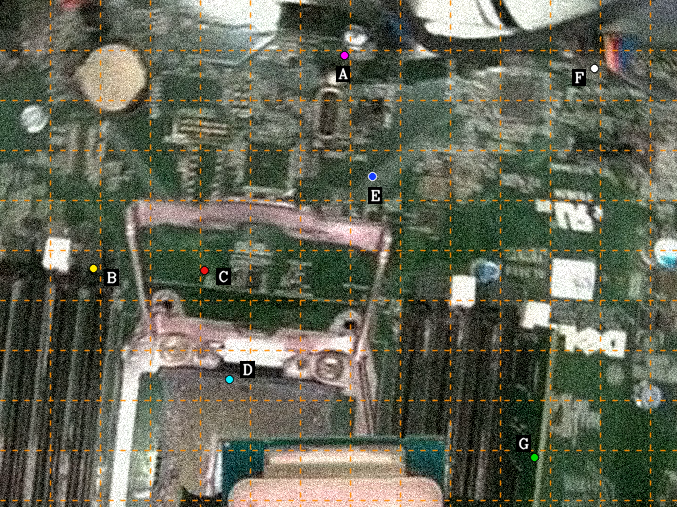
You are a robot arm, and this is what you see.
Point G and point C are 0.108 meters apart.
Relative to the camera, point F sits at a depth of 0.237 meters.
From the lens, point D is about 0.223 meters away.
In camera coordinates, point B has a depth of 0.215 meters.
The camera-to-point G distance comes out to 0.202 meters.
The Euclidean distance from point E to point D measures 0.076 meters.
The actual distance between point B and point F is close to 0.165 meters.
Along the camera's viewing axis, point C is 0.228 meters out.
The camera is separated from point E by 0.232 meters.
